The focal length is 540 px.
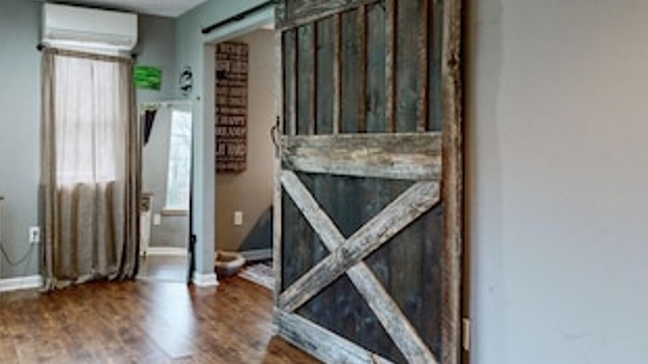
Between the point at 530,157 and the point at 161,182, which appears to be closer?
the point at 530,157

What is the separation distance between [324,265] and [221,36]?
2.12m

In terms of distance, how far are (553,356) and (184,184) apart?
3248 millimetres

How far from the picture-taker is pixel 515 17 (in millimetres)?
2325

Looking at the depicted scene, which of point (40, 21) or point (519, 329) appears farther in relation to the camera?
point (40, 21)

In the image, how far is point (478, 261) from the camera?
2517 millimetres

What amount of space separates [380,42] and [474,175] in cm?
81

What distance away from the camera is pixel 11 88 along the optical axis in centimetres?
397

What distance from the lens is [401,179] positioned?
2.74 m

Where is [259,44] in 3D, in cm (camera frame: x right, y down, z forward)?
(-71, -146, 560)

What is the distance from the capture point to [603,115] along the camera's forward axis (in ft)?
7.00

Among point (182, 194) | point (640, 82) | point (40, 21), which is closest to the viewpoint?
point (640, 82)

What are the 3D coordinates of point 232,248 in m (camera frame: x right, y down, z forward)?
(-1.00, 0.69, 5.65)

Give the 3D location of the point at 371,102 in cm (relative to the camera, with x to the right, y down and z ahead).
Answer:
(21, -41, 287)

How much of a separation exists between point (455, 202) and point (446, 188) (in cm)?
7

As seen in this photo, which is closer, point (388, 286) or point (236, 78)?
point (388, 286)

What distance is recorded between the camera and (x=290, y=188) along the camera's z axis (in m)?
3.45

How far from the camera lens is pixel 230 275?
5.04 meters

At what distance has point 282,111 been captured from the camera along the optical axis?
11.4ft

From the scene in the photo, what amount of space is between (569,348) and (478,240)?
19.4 inches

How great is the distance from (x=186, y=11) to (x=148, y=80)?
0.72 metres

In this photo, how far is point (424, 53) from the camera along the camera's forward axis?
102 inches

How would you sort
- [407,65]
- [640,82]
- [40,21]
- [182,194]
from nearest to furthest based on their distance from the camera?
[640,82] < [407,65] < [40,21] < [182,194]
